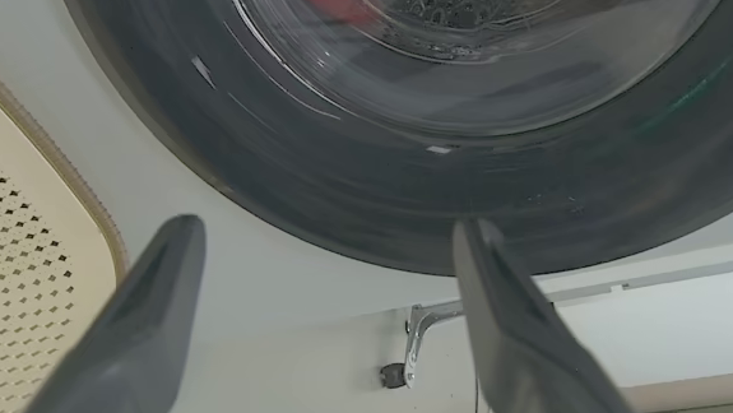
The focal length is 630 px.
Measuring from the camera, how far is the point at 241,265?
1.681 feet

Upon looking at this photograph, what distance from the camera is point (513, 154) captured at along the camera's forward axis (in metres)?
0.374

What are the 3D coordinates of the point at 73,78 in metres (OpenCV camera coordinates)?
(-0.203, -0.088, 0.419)

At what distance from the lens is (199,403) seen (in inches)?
28.80

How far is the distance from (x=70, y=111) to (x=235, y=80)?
0.152 meters

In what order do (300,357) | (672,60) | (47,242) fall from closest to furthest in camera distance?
1. (672,60)
2. (47,242)
3. (300,357)

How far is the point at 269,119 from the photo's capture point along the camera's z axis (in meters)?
0.377

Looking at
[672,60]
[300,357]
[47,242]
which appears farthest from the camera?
[300,357]

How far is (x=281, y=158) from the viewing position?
1.269 ft

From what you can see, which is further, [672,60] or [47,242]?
[47,242]

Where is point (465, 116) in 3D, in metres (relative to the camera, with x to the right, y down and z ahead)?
(0.060, -0.055, 0.385)

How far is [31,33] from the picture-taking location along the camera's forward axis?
401mm

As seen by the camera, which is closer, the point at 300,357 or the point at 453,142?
the point at 453,142

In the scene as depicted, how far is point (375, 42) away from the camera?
0.399 m

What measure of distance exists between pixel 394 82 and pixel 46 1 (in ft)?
0.757

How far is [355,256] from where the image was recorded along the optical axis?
42.1 cm

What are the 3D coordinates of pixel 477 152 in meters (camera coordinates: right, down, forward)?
(0.065, -0.033, 0.378)

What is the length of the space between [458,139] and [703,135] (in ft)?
0.434

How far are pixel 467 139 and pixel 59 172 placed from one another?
0.885 ft

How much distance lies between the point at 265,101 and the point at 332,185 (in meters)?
0.066

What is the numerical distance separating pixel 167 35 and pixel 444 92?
17.1cm

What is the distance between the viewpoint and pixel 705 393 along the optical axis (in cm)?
335.0
